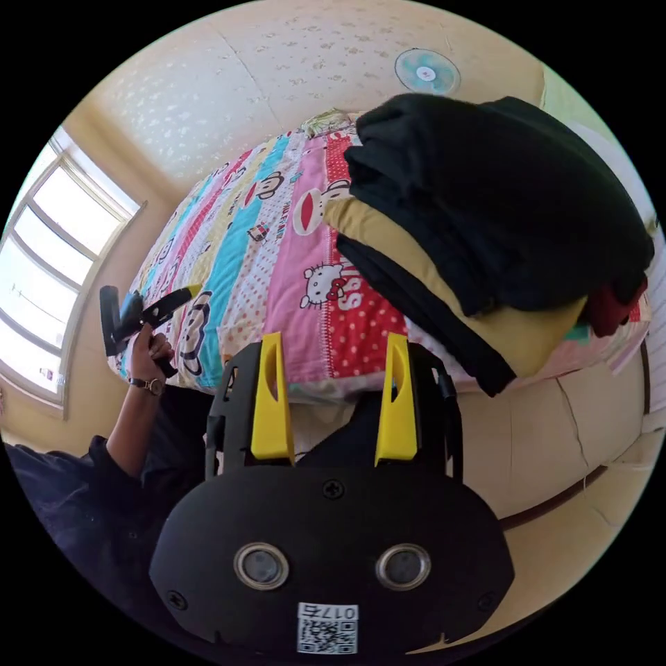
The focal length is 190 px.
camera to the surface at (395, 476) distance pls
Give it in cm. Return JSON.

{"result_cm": 5}

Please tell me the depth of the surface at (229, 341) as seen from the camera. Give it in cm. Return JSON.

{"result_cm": 31}

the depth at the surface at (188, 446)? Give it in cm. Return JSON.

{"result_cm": 37}

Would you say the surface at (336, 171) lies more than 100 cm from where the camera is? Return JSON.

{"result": false}

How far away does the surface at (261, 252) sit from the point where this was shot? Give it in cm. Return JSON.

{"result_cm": 37}

